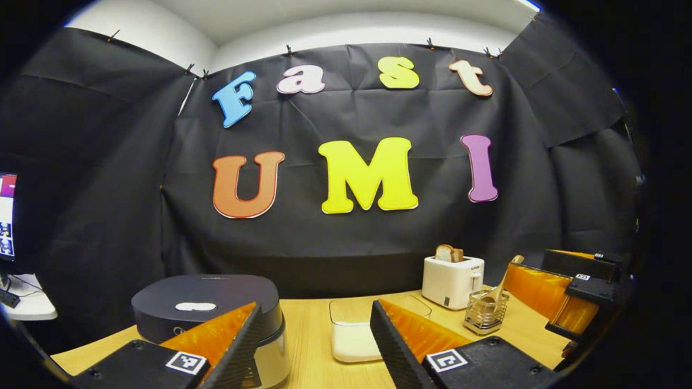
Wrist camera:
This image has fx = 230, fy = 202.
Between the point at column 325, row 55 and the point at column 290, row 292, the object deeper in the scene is the point at column 325, row 55.
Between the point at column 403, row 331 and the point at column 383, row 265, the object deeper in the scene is the point at column 383, row 265.
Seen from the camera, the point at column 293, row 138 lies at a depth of 0.850 m.
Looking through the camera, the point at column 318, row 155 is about 0.813 m away.
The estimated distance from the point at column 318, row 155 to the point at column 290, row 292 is 0.578 m.
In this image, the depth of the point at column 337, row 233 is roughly 0.743 m.
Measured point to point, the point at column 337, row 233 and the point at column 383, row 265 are 0.200 m apart.
